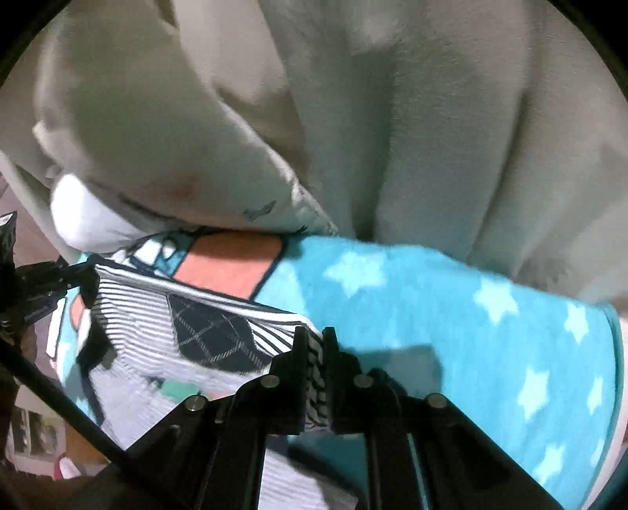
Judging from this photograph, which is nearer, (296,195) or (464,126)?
(464,126)

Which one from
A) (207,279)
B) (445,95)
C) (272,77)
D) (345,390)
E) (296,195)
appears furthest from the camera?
(207,279)

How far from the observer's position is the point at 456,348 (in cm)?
18.3

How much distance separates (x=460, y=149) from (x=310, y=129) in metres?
0.11

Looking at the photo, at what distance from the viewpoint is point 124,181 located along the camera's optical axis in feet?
0.49

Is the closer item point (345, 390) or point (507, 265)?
point (345, 390)

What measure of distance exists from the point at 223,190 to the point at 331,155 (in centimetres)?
8.9

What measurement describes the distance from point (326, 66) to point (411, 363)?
0.24 m

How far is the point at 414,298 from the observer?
8.58 inches

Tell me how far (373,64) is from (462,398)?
26.0 centimetres

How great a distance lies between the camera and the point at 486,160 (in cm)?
12.0

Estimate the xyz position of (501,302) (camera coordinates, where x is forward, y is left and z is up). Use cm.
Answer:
(18.9, -19.9, -3.9)

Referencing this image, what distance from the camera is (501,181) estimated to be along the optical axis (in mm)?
125

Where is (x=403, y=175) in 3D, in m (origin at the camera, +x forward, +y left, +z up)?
(0.167, -0.073, 0.068)

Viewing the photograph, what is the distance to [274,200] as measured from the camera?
0.21 metres

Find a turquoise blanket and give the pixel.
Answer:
[450,314]

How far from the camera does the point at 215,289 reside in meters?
0.27

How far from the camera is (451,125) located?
0.377ft
